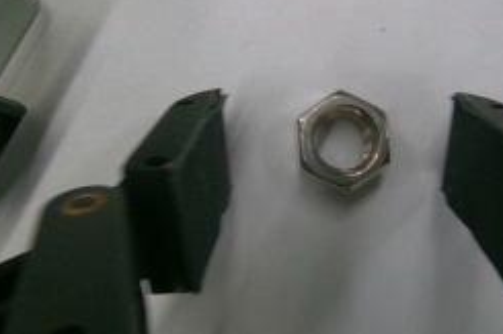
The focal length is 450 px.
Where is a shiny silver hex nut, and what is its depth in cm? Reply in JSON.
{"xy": [339, 107], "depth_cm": 10.0}
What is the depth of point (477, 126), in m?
0.088
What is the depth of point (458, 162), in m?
0.096
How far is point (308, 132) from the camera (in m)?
0.099
